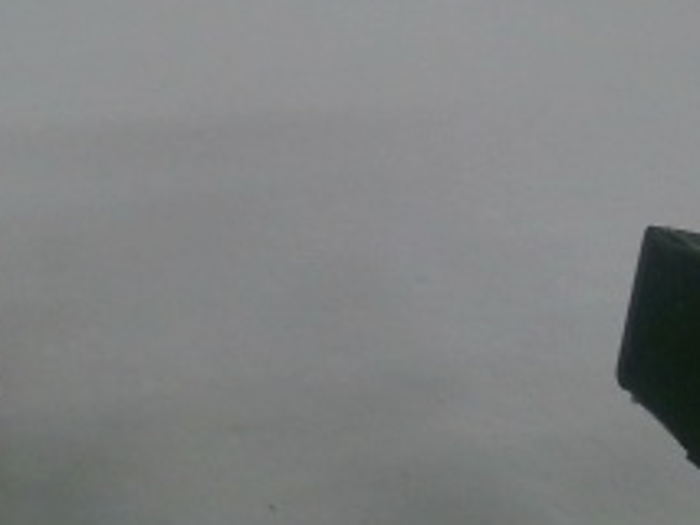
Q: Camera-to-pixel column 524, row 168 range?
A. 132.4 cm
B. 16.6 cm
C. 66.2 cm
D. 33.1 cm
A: B
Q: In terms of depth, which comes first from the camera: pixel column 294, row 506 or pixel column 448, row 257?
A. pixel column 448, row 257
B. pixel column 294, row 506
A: B
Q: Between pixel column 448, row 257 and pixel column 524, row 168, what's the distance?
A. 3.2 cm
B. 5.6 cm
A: A
